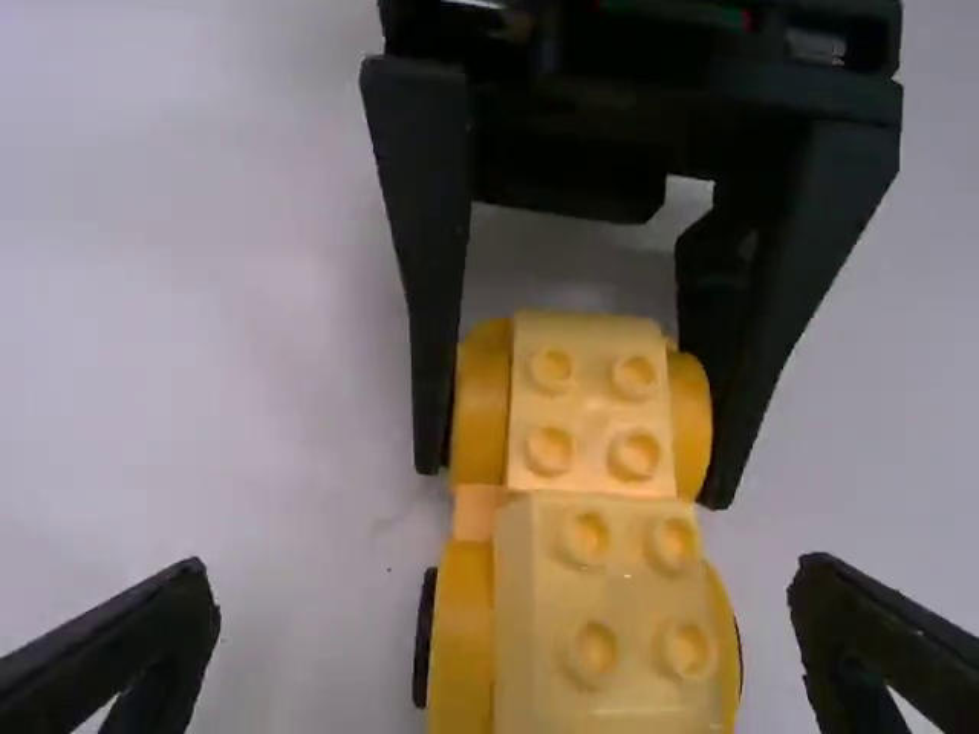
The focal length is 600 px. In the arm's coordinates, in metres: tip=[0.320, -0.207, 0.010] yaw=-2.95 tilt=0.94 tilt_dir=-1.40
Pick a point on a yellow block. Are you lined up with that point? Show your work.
Yellow block: at (606, 646)
Where the gripper would land if lowered vertically: (504, 596)
Offset right in the image ≈ 0.017 m
Offset up in the image ≈ -0.008 m
Image right, in the arm's axes = (cos(yaw), sin(yaw)) = (cos(-2.95), sin(-2.95)) = (-0.982, -0.190)
Image up, in the arm's axes = (-sin(yaw), cos(yaw)) = (0.190, -0.982)
Move = offset right × image right + offset up × image up = 0.017 × (-0.982, -0.190) + (-0.008) × (0.190, -0.982) = (-0.018, 0.005) m
Target = tip + move = (0.320, -0.207) + (-0.018, 0.005) = (0.302, -0.202) m
Distance to move = √((-0.018)² + 0.005²) = 0.019 m
Lined up (within 0.02 m)? 0.019 < 0.02, so yes
